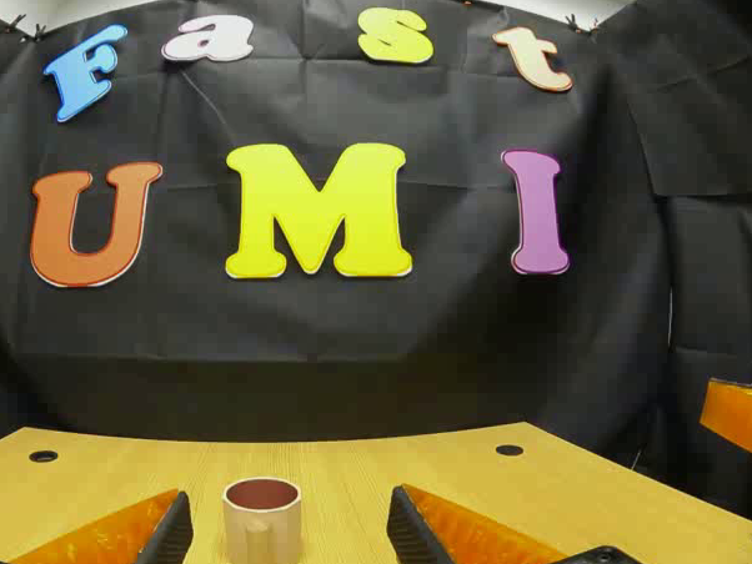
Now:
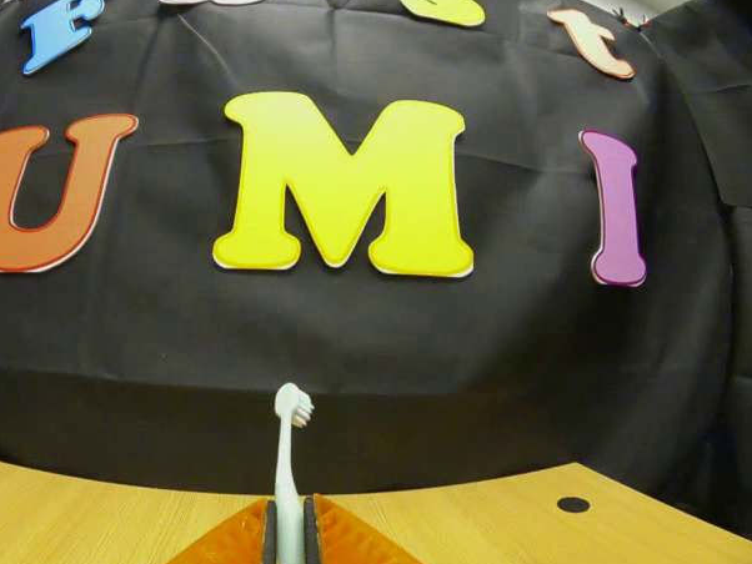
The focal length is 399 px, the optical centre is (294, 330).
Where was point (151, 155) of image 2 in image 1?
[175, 195]
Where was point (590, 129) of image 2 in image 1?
[514, 147]
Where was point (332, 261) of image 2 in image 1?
[309, 269]
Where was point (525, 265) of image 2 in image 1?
[454, 263]
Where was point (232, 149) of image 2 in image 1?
[234, 191]
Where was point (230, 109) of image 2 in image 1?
[230, 160]
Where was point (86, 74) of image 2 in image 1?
[113, 123]
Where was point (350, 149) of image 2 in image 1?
[318, 186]
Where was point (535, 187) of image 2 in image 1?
[464, 202]
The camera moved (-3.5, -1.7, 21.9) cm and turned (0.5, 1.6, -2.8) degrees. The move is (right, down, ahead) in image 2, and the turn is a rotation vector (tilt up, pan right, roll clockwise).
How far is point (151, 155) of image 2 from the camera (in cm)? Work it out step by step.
Match in image 1: (175, 195)
Lens distortion: too large to triangulate
Depth by eye: about 49.8 cm
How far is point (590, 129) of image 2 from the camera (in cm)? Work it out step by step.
Match in image 1: (514, 147)
Lens distortion: too large to triangulate
Depth by eye: about 47.2 cm
